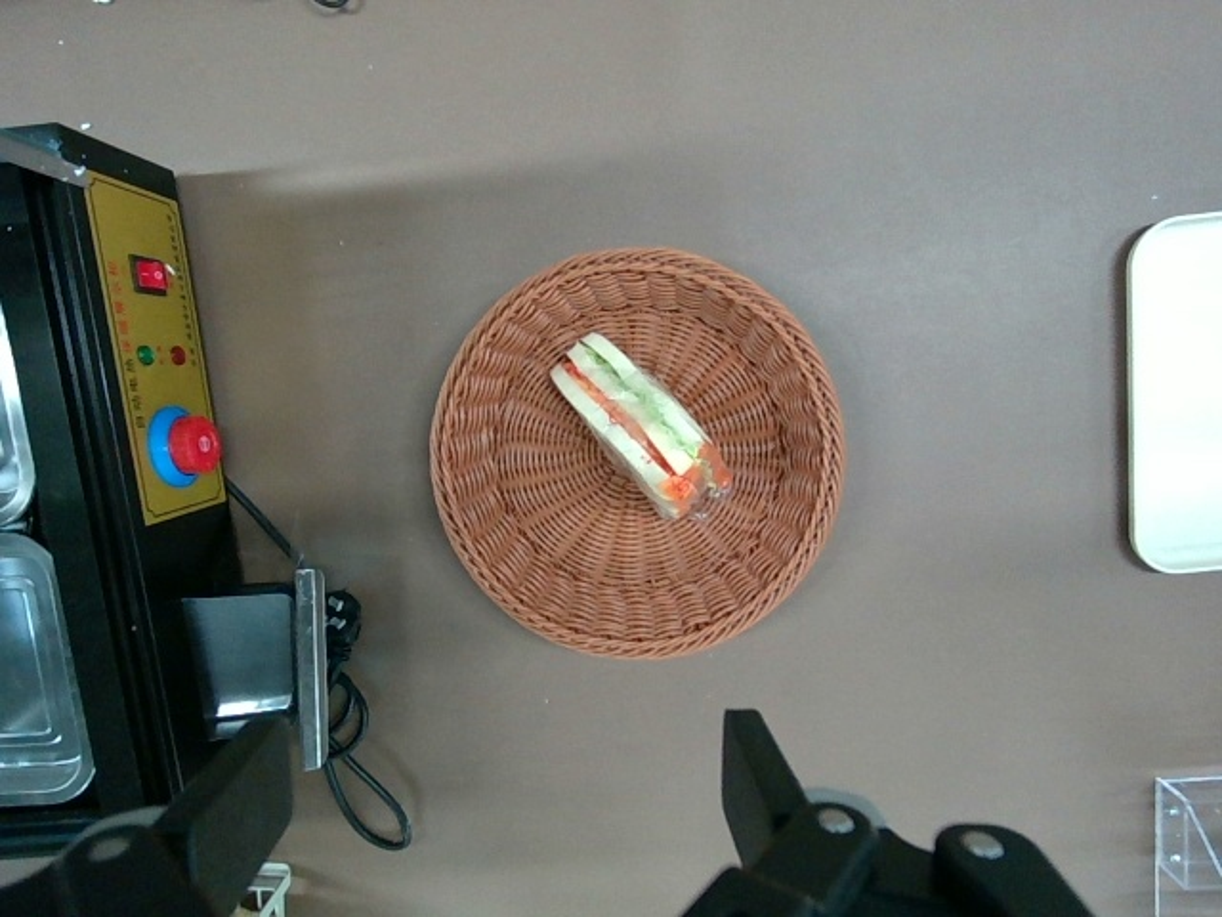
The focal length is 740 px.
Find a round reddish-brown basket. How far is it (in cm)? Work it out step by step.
Pixel: (503, 543)
Edge pixels: (430, 453), (844, 453)
Apparent size = 844 − 430 = 414 px
True size ≈ 29.3 cm
Distance from the camera = focal length × true size / apparent size = 740 × 29.3 / 414 = 52.4 cm
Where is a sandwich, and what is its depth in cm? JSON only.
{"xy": [640, 430], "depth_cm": 47.2}
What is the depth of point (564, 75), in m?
0.55
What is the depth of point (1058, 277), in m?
0.55
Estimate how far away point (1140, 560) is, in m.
0.57
